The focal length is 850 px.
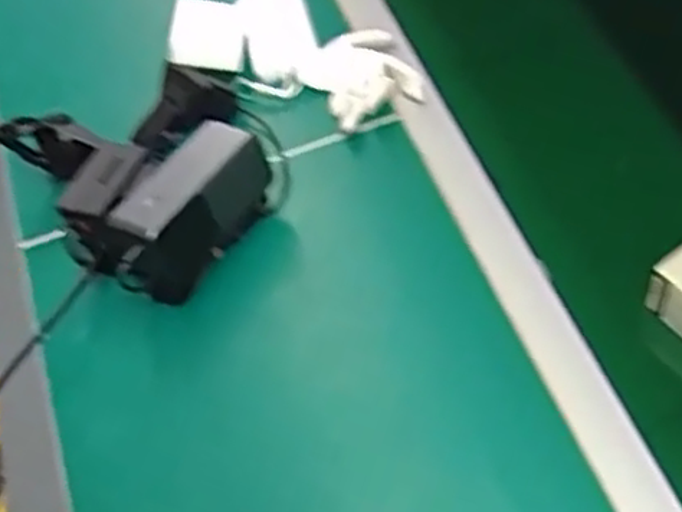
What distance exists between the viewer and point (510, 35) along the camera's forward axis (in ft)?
2.880

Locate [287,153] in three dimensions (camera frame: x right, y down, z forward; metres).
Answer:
(-0.046, -0.091, 0.809)

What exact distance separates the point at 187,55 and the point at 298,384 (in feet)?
1.206

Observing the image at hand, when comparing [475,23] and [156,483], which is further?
[475,23]

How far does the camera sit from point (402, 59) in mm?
825

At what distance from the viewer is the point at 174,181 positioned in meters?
0.690

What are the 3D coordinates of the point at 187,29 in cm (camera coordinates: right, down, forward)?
(-14.3, -21.6, 88.8)

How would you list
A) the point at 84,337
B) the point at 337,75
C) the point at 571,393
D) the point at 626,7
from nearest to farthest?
the point at 571,393
the point at 84,337
the point at 337,75
the point at 626,7

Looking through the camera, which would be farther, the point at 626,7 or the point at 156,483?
the point at 626,7

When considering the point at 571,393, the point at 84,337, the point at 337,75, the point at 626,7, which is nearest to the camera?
the point at 571,393

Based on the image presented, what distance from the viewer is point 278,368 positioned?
69.2 cm

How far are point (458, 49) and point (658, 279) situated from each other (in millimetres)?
409

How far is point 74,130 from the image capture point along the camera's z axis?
0.801m

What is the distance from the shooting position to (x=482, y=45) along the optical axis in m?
0.903

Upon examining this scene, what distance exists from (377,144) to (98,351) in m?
0.299

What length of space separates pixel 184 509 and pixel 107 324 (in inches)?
7.09

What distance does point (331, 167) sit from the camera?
79.6 cm

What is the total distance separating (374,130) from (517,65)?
0.200m

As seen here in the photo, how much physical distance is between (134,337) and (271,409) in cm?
13.0

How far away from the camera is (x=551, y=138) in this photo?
0.911 meters

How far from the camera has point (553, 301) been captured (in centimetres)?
64.9

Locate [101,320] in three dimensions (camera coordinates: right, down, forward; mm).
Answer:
(-189, 54, 717)

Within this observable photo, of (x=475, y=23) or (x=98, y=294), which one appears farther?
(x=475, y=23)
